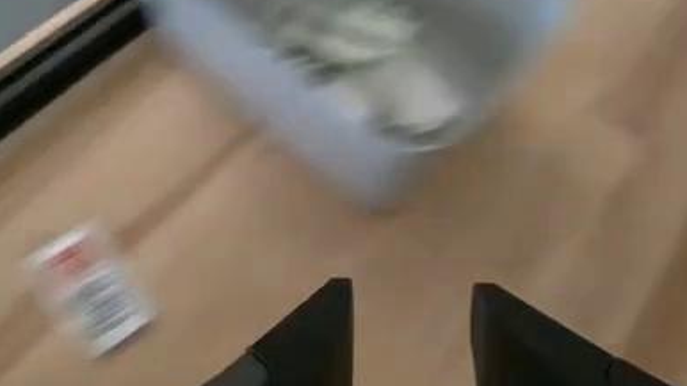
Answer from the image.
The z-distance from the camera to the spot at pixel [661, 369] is 28.7 cm.
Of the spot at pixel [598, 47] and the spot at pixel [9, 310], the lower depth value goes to the spot at pixel [9, 310].
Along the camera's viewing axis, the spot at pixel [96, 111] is 31.9 cm out.
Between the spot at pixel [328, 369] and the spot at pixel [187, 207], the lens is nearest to the spot at pixel [328, 369].
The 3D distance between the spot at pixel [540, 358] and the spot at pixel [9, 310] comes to 26.7 cm.
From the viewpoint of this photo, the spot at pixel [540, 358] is 7.3 cm away.
